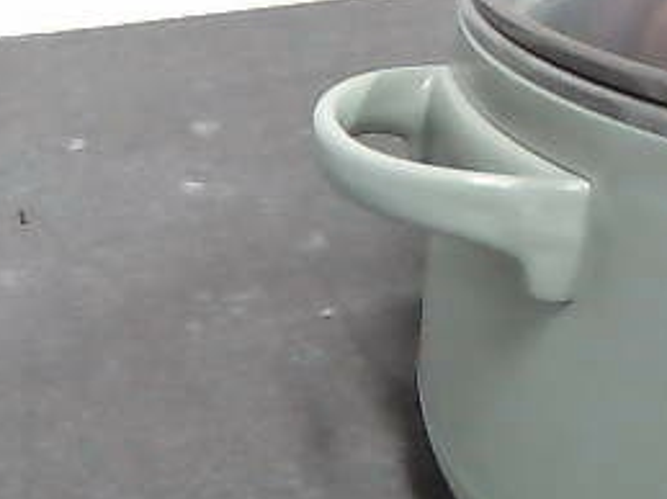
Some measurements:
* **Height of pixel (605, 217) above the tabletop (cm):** 11.5
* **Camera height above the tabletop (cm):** 21.0
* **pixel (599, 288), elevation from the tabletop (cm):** 10.1
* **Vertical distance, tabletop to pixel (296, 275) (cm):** 0.0
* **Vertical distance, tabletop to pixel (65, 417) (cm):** 0.0
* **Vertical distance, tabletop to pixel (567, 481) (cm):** 5.5
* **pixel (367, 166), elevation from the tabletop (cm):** 11.9
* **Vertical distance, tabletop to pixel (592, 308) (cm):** 9.7
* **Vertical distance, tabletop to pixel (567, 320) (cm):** 9.1
